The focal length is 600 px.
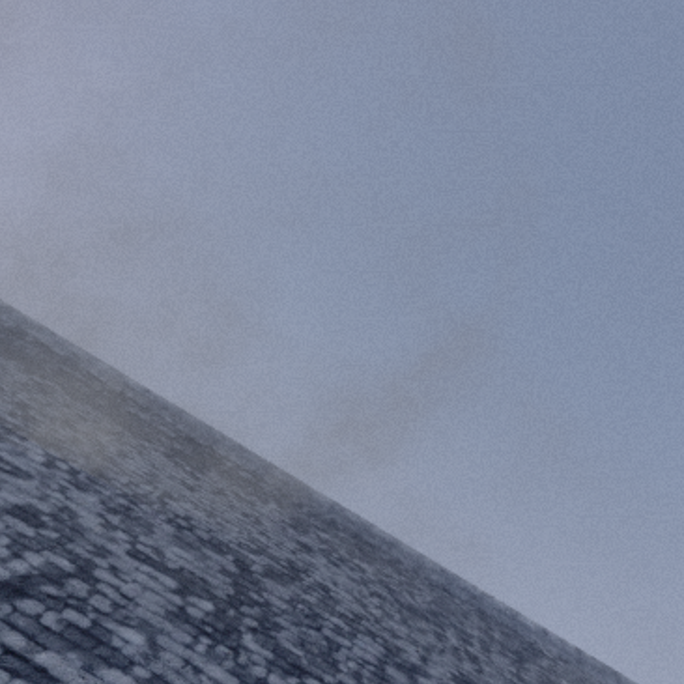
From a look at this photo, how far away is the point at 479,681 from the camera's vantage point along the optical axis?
726 centimetres

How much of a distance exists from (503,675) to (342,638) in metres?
2.55

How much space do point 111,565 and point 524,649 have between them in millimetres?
6128

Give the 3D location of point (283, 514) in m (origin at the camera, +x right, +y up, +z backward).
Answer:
(-0.82, -2.60, -9.06)

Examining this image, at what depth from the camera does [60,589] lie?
5405mm

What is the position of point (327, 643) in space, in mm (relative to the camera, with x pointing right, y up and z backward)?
(-113, -3272, -6501)

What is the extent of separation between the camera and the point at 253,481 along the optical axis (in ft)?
31.6

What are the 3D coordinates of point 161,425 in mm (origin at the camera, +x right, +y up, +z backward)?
(-2807, -1349, -9878)

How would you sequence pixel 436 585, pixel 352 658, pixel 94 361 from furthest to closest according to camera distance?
1. pixel 94 361
2. pixel 436 585
3. pixel 352 658

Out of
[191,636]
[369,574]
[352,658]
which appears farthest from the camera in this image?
[369,574]

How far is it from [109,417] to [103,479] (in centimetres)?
196

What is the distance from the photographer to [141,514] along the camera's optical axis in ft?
23.5

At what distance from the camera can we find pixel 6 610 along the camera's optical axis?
4917 millimetres

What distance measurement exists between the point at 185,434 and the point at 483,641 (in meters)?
5.50

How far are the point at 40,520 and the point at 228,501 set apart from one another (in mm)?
2824

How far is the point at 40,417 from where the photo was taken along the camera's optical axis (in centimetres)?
823

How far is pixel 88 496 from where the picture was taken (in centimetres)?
701

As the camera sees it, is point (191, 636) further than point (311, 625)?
No

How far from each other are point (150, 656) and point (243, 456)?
494 cm

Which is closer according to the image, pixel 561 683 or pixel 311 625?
pixel 311 625

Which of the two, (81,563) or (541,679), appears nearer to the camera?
(81,563)

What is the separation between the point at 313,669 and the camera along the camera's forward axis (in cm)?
597

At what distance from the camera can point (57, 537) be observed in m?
6.05
